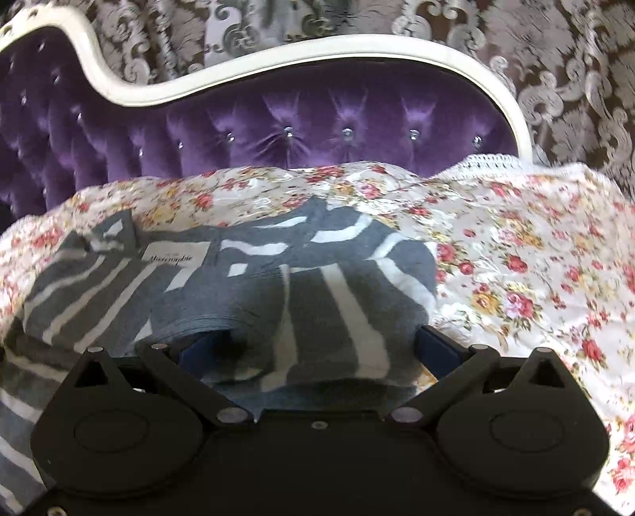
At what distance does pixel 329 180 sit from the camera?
1.143 ft

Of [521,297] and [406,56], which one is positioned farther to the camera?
[406,56]

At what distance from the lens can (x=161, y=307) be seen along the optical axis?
0.544 feet

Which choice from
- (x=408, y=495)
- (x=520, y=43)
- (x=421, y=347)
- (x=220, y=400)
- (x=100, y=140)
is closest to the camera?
(x=408, y=495)

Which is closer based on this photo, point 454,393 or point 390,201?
point 454,393

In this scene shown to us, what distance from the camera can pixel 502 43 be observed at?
0.287m

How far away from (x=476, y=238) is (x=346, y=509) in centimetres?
25.2

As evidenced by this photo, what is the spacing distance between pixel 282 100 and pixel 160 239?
249 mm

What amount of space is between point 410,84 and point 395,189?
0.518 ft

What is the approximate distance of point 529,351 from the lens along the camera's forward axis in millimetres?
142

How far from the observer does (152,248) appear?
0.240 meters

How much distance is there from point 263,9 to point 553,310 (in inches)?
19.28

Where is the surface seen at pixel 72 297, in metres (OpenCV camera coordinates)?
(-0.214, 0.032, 0.184)

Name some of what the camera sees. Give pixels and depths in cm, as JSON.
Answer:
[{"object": "purple tufted headboard", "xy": [317, 123], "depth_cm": 37.1}]

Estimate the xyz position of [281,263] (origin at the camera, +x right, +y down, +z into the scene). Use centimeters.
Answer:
(-2.9, 0.2, 21.3)

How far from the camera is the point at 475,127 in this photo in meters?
0.348

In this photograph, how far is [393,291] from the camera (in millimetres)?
179

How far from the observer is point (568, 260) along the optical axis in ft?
0.668
